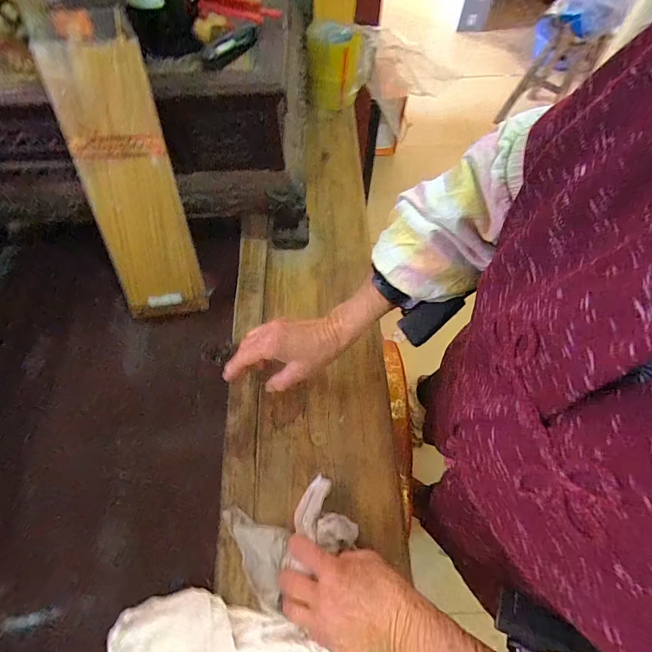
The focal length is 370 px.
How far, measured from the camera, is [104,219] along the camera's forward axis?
45.3 centimetres

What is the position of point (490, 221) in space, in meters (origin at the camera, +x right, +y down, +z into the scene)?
(0.133, -0.085, 0.302)

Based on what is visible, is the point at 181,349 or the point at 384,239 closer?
the point at 384,239

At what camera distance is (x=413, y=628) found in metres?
0.309

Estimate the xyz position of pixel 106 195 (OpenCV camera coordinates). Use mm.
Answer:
(-261, -155, 435)

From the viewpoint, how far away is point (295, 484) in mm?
448

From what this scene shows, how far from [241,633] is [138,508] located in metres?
0.196

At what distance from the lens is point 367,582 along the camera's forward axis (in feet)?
1.096

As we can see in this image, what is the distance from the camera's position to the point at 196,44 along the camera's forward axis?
40.8 centimetres

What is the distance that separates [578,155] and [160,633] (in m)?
0.515

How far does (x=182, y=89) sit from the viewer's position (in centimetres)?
40.4

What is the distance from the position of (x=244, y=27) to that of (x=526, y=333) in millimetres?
462

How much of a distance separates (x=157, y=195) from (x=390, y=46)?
55.6cm

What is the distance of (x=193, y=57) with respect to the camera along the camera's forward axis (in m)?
0.419

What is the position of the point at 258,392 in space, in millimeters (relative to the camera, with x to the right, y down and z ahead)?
(-90, 89, 500)

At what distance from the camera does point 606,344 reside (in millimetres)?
159

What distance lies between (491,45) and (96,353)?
274.4 centimetres

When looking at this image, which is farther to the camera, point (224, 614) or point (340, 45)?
point (340, 45)

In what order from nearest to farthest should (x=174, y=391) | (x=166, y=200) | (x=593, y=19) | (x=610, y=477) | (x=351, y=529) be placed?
(x=610, y=477) → (x=351, y=529) → (x=166, y=200) → (x=174, y=391) → (x=593, y=19)

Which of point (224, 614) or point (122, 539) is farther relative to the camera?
point (122, 539)

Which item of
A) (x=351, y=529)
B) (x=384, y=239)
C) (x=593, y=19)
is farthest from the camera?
(x=593, y=19)

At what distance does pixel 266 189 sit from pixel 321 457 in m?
0.360

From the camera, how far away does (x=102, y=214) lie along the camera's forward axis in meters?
0.449
